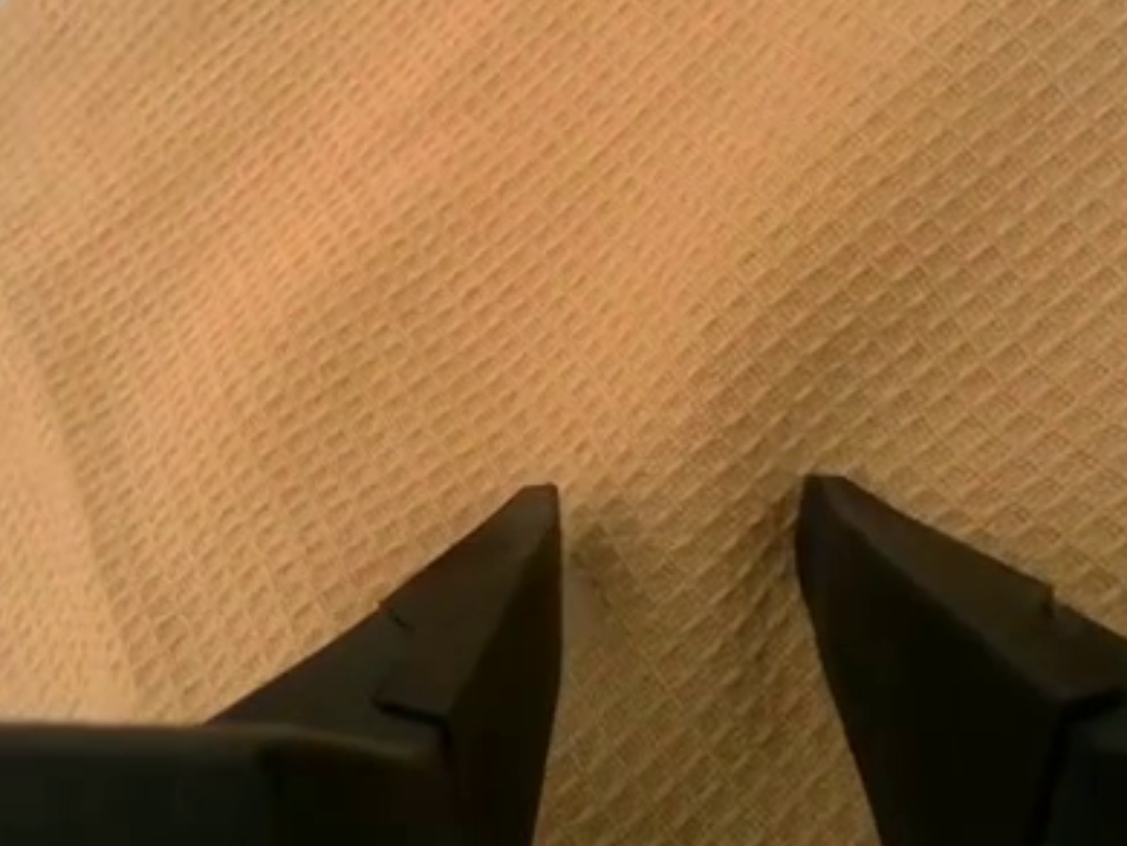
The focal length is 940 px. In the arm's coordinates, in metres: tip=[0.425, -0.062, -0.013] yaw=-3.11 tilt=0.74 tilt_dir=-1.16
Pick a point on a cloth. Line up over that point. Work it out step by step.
Cloth: at (660, 180)
Going straight down, the gripper lands at: (694, 549)
Gap right in the image ≈ -0.002 m
Gap up in the image ≈ 0.047 m
Image right, in the arm's axes = (cos(yaw), sin(yaw)) = (cos(-3.11), sin(-3.11)) = (-1.000, -0.032)
Image up, in the arm's axes = (-sin(yaw), cos(yaw)) = (0.032, -1.000)
Move = gap right * image right + gap up * image up = -0.002 * (-1.000, -0.032) + 0.047 * (0.032, -1.000) = (0.004, -0.047) m
Target = tip + move = (0.425, -0.062) + (0.004, -0.047) = (0.429, -0.109) m
Length of the move = sqrt(0.004^2 + (-0.047)^2) = 0.047 m
Lined up before moving (within 0.02 m)? 0.047 >= 0.02, so no
